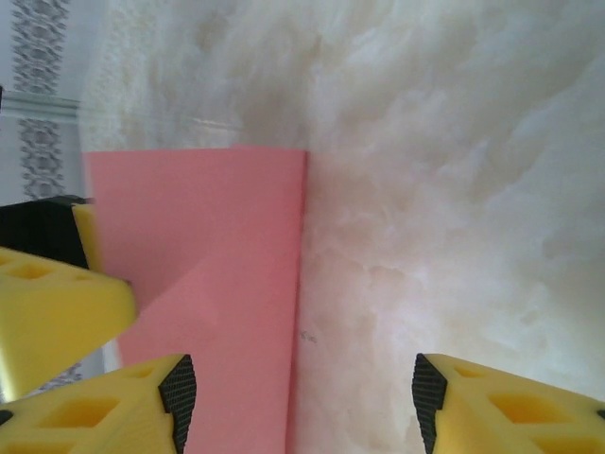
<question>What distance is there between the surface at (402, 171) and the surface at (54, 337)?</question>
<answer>Straight line: 133 millimeters.</answer>
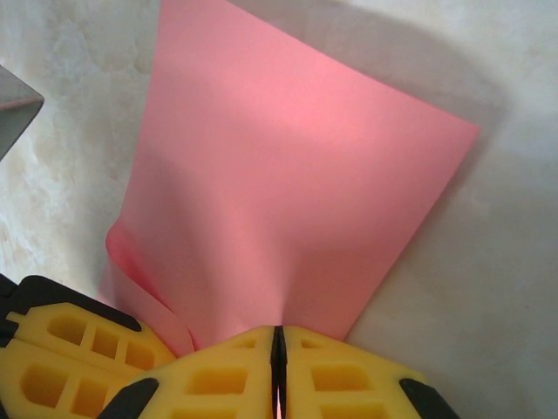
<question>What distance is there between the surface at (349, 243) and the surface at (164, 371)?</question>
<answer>Straight line: 48 millimeters.</answer>
